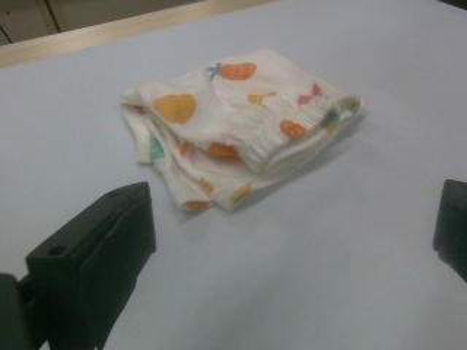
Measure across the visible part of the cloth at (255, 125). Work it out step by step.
Physical span ≈ 15.9 cm
Endpoints: (139, 161), (351, 96)
Apparent span = √((351 − 139)² + (161 − 96)²) = 222 px
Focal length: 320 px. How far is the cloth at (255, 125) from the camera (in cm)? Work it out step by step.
Depth = focal length × physical span / apparent span = 320 × 15.9 / 222 = 22.9 cm
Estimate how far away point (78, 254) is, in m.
0.06
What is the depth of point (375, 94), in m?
0.29
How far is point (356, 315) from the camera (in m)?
0.15
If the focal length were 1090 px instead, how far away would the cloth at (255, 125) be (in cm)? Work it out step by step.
Depth = focal length × physical span / apparent span = 1090 × 15.9 / 222 = 78.1 cm
